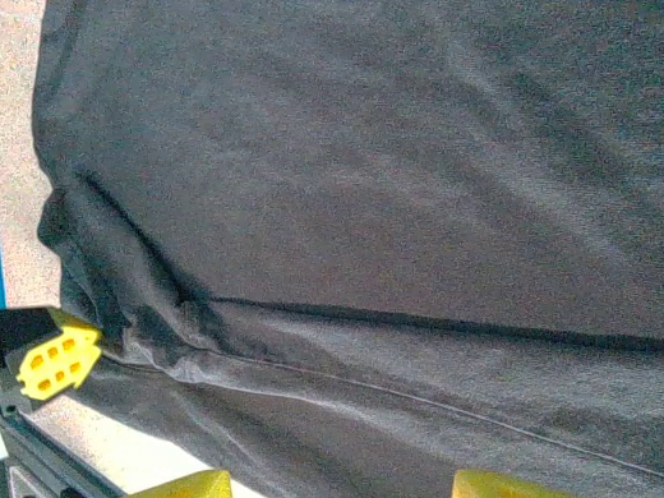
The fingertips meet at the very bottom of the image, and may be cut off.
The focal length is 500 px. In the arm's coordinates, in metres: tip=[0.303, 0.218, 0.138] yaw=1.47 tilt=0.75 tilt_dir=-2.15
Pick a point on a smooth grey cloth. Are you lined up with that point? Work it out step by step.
Smooth grey cloth: pixel (304, 184)
Going straight down, the gripper lands at: (553, 360)
Gap right in the picture ≈ -0.124 m
Gap up in the picture ≈ 0.074 m
Picture right, in the arm's axes = (cos(yaw), sin(yaw)) = (cos(1.47), sin(1.47)) = (0.101, 0.995)
Picture up, in the arm's axes = (-sin(yaw), cos(yaw)) = (-0.995, 0.101)
Move = gap right × picture right + gap up × picture up = -0.124 × (0.101, 0.995) + 0.074 × (-0.995, 0.101) = (-0.086, -0.116) m
New position = tip + move = (0.303, 0.218) + (-0.086, -0.116) = (0.217, 0.102) m
Distance to move = √((-0.086)² + (-0.116)²) = 0.144 m
Lined up (within 0.02 m)? 0.144 ≥ 0.02, so no
